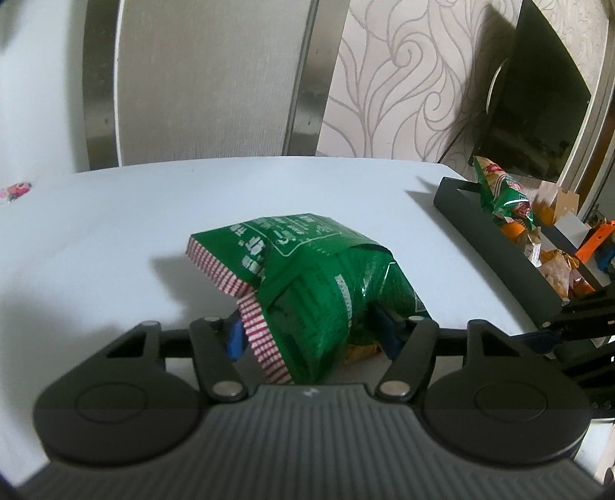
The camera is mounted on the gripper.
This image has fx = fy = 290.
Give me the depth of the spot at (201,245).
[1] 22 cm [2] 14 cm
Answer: [2]
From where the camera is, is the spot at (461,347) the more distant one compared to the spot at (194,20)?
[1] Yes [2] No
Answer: [2]
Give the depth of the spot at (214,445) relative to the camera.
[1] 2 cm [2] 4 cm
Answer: [2]
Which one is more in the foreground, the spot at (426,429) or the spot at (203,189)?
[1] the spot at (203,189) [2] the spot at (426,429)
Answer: [2]
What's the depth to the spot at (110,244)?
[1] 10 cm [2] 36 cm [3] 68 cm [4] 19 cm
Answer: [4]
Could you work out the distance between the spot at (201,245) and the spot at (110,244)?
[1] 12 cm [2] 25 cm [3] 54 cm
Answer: [1]
